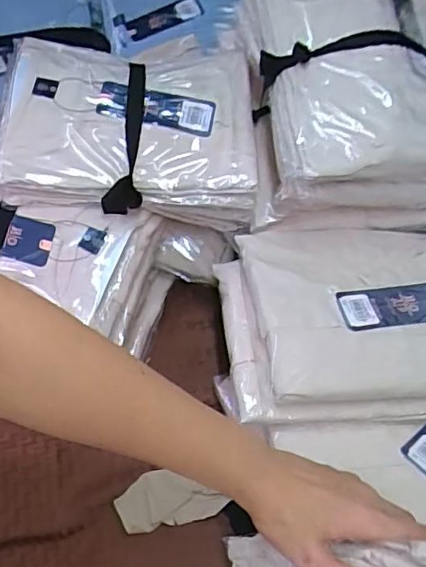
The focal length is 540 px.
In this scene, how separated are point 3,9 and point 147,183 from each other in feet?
1.991

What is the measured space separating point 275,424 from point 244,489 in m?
0.149

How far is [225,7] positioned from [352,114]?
1.480 feet

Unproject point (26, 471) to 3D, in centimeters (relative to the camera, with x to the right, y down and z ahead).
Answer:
(-22.0, 22.3, 59.7)

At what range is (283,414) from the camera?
1.646ft

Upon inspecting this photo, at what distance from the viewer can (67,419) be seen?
30.7 cm

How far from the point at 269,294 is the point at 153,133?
8.15 inches

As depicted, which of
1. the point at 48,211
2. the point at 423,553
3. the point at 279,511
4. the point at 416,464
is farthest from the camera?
the point at 48,211

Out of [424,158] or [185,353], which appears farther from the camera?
[185,353]

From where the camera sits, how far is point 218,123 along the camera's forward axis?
24.10 inches

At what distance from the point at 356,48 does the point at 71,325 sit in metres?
0.437

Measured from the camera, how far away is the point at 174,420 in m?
0.329

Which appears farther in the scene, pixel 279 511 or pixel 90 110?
pixel 90 110

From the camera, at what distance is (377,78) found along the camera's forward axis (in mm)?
582

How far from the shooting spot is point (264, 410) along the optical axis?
1.624 feet

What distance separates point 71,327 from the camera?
31.0 cm

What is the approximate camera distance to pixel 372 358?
522 millimetres

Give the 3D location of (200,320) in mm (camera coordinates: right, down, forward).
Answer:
(-18, 50, 710)

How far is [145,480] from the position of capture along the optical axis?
0.605 meters

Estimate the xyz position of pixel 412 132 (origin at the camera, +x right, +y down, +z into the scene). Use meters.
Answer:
(0.184, -0.137, 0.565)

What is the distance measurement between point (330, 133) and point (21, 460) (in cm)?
48.6

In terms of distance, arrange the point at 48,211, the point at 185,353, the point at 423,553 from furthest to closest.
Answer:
the point at 185,353 > the point at 48,211 > the point at 423,553

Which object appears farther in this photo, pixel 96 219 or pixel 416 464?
pixel 96 219
